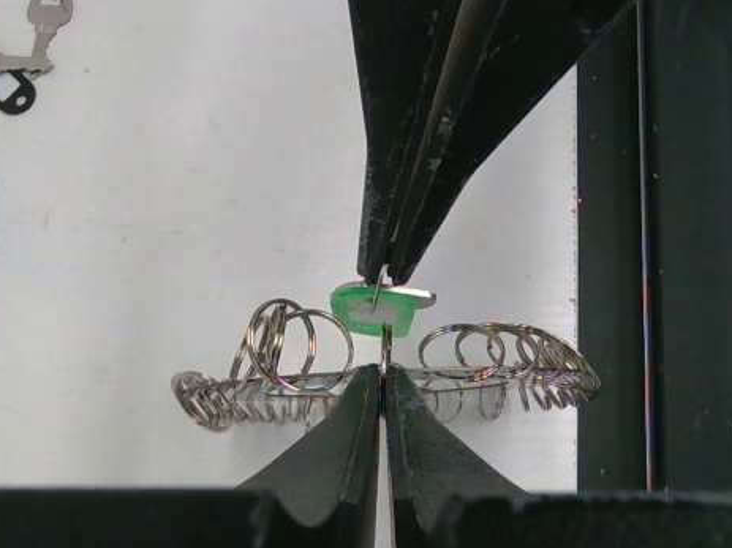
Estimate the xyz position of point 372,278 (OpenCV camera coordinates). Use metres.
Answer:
(0.002, 0.001, 0.143)

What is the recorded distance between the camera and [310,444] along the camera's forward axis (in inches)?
3.78

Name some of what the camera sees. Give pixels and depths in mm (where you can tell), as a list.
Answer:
- green-tagged key (356,302): 152 mm
- keyring (513,365)

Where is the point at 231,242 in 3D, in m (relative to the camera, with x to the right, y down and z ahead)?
(-0.066, -0.015, 0.311)

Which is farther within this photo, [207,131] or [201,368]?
[207,131]

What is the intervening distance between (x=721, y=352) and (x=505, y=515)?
29.1 cm

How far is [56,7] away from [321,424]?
1.110 feet

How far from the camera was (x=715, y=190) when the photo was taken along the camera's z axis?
0.294m

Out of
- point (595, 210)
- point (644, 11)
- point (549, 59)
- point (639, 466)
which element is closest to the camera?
point (549, 59)

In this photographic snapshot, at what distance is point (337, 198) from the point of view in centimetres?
31.2

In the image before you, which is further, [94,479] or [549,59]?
[94,479]

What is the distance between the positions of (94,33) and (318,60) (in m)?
0.124

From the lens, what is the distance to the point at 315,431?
0.102 m

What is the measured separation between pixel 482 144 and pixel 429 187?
0.046 feet

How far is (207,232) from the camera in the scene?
0.313 m

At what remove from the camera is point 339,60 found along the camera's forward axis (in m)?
0.330

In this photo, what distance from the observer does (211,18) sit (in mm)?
342

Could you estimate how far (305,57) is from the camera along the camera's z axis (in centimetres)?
33.2
